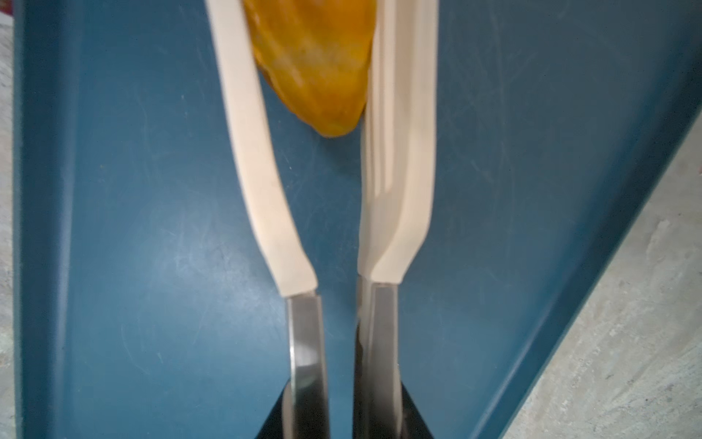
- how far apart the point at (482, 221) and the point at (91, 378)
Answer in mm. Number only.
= 216
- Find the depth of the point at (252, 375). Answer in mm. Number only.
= 137
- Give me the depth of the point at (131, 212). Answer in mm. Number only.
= 106
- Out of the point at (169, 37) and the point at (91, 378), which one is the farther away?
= point at (91, 378)
